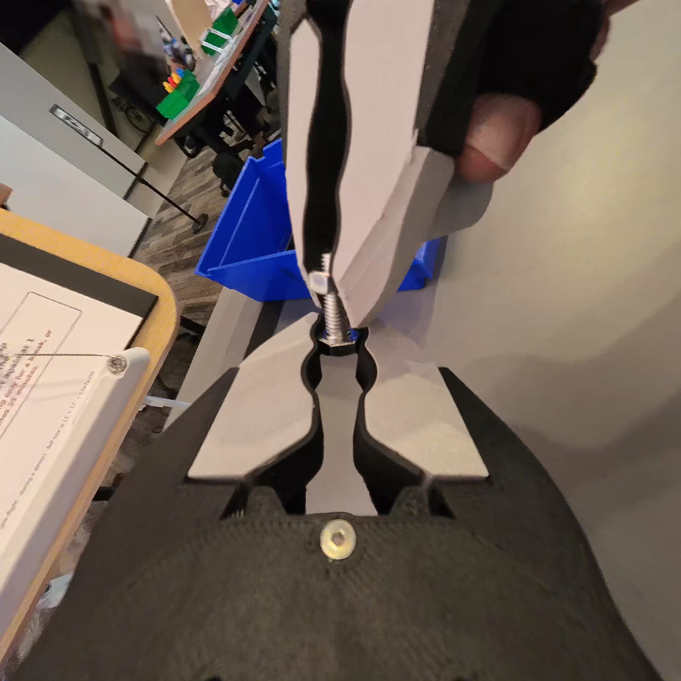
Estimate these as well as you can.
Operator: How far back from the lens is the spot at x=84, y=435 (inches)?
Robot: The depth is 7in.
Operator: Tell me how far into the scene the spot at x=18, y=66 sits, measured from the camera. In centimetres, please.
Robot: 476cm, roughly.
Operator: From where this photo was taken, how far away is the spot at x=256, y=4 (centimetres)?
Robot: 199cm.
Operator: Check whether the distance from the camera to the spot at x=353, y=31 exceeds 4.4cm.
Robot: Yes
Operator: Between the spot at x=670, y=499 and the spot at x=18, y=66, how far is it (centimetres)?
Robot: Best guess: 858cm.
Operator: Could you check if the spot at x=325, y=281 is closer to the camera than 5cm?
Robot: No
